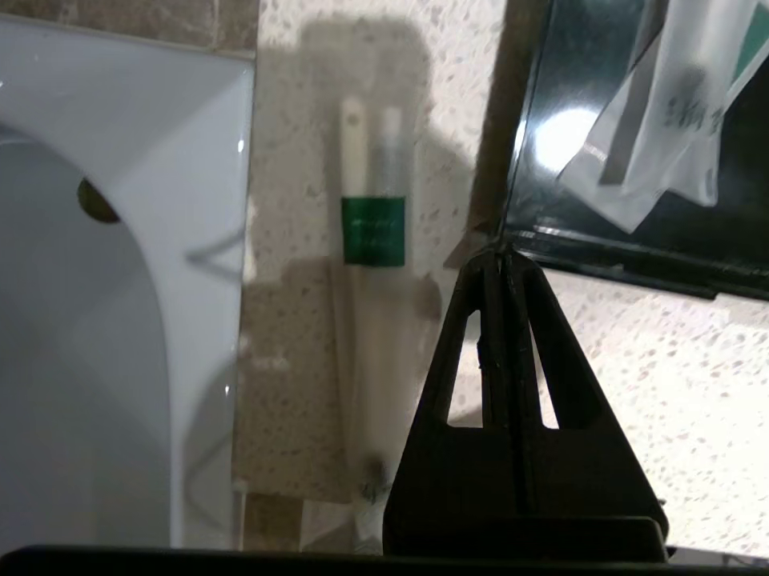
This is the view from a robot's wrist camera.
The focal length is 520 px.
* **object width the green label seen at (372, 214):** 1 in
